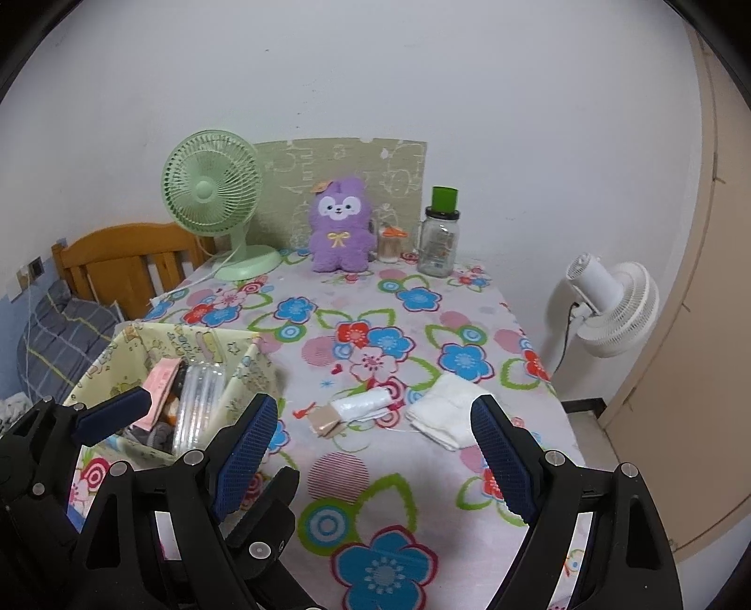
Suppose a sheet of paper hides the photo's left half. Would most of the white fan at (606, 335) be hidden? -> no
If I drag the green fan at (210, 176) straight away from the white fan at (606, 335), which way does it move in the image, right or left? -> left
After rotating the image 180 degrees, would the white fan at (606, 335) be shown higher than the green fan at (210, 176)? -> yes
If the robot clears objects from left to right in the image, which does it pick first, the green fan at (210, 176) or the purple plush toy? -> the green fan
